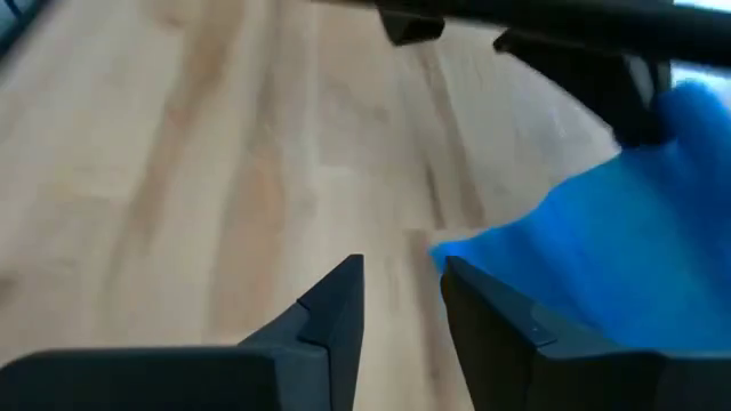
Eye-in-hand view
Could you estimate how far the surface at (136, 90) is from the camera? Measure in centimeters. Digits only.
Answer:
22.3
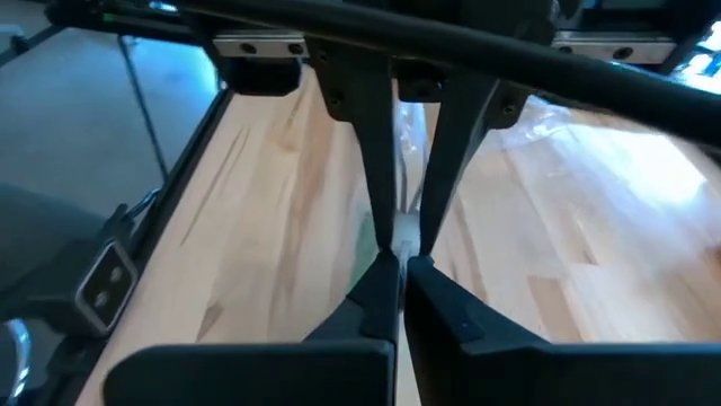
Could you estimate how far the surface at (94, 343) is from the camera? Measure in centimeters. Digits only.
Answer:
22.8
